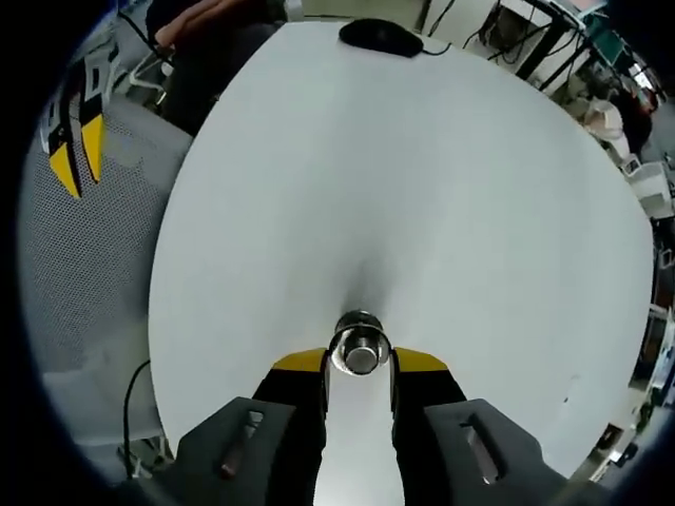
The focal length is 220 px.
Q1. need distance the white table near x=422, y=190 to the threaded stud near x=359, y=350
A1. 0.146 metres

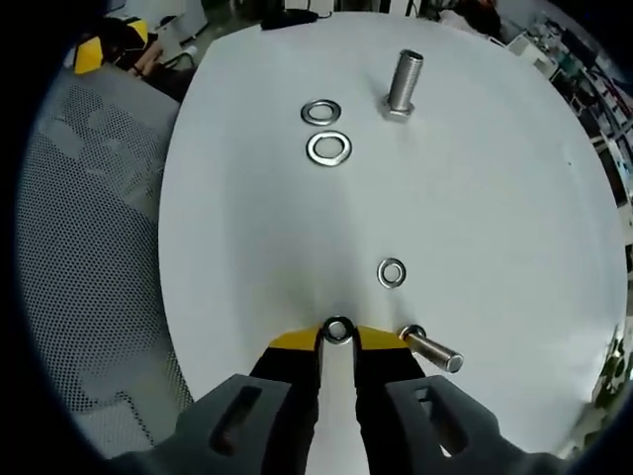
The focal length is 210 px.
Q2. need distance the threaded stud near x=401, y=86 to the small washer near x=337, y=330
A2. 0.189 metres

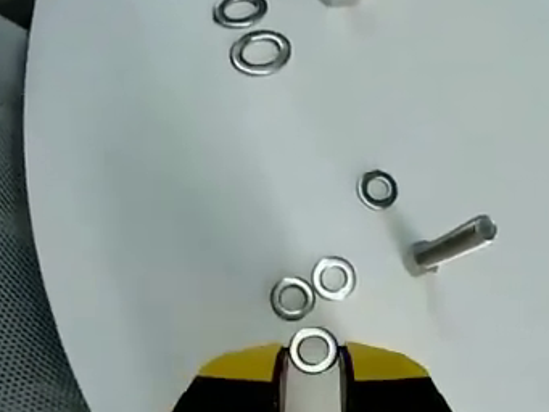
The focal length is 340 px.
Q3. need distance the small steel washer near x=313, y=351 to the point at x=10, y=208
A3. 0.205 metres

